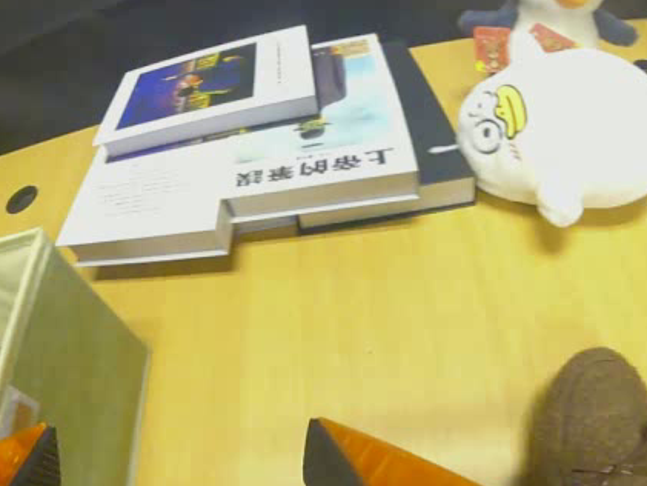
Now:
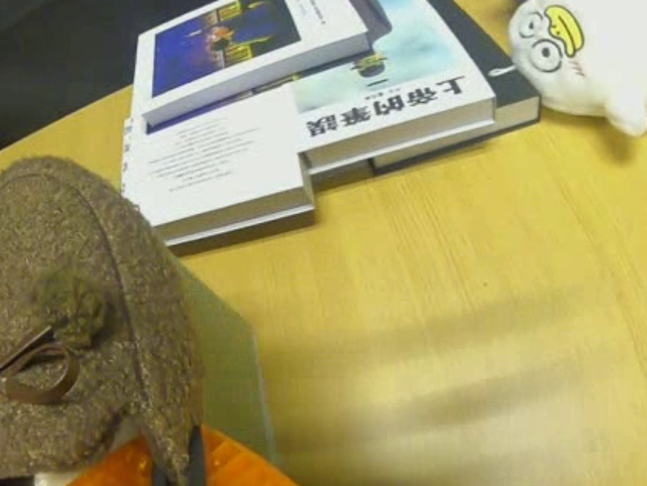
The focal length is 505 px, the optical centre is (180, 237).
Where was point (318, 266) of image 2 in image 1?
[222, 310]
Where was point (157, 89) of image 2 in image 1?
[121, 124]
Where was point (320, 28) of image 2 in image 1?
[274, 87]
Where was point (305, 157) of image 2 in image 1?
[227, 205]
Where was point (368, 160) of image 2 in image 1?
[292, 218]
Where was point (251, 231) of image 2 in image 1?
[167, 266]
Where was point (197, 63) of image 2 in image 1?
[161, 106]
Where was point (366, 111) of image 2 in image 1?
[292, 170]
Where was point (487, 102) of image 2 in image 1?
[409, 176]
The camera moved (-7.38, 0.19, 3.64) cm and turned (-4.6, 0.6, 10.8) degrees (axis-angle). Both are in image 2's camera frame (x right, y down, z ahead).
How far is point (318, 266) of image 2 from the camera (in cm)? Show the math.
Same point in image 1: (222, 310)
Lens distortion: too large to triangulate
Estimated depth ≈ 40.2 cm
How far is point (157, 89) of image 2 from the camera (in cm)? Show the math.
Same point in image 1: (121, 124)
Lens distortion: too large to triangulate
Estimated depth ≈ 47.4 cm
